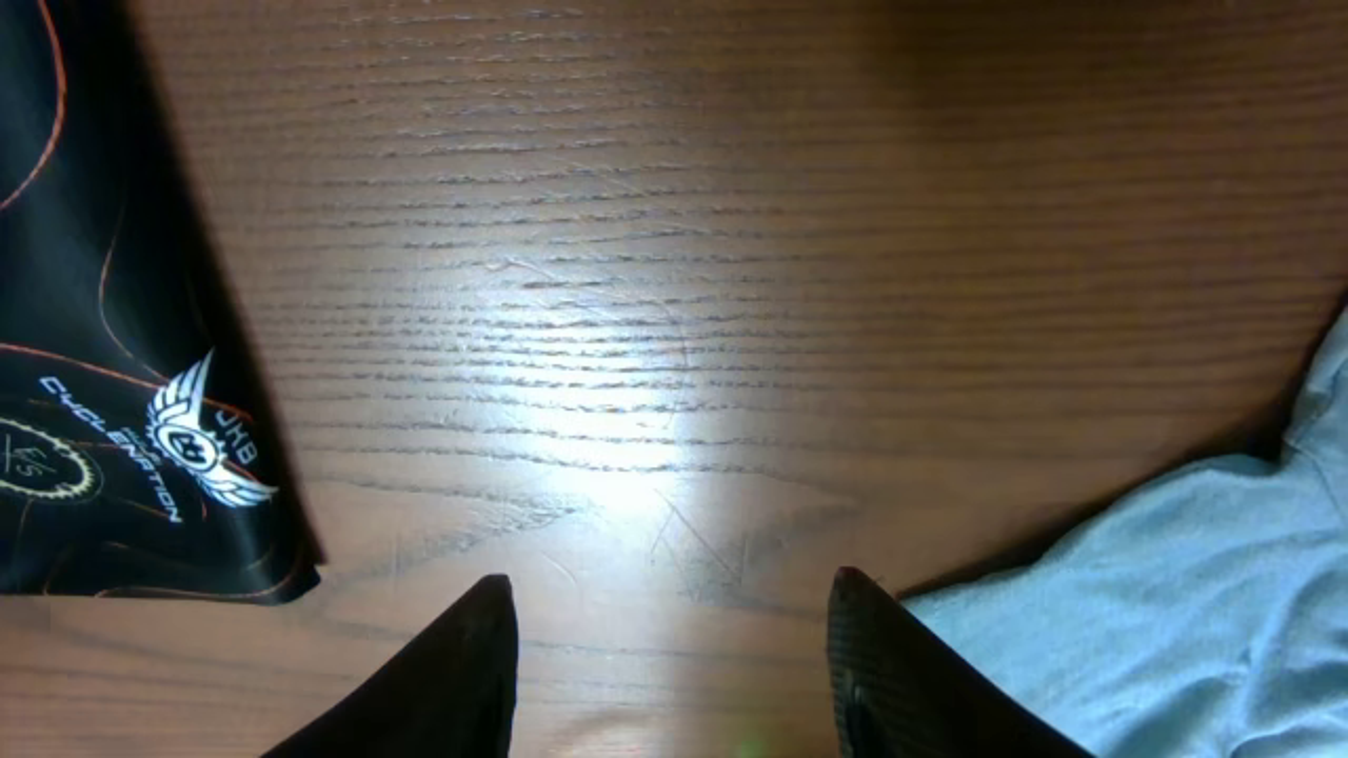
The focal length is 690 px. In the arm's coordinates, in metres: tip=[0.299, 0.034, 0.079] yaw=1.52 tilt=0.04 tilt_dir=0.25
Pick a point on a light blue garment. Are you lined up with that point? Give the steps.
Light blue garment: pixel (1163, 639)
Going straight down, the gripper lands at: (665, 349)
Error right in the image ~ 0.164 m
Error up in the image ~ -0.104 m
Image right, in the arm's axes = (cos(yaw), sin(yaw)) = (cos(1.52), sin(1.52)) = (0.051, 0.999)
Image up, in the arm's axes = (-sin(yaw), cos(yaw)) = (-0.999, 0.051)
Move = error right * image right + error up * image up = 0.164 * (0.051, 0.999) + (-0.104) * (-0.999, 0.051) = (0.112, 0.159) m
Target = tip + move = (0.299, 0.034) + (0.112, 0.159) = (0.411, 0.193) m
Length of the move = sqrt(0.112**2 + 0.159**2) = 0.194 m
Lined up (within 0.02 m)? 0.194 >= 0.02, so no
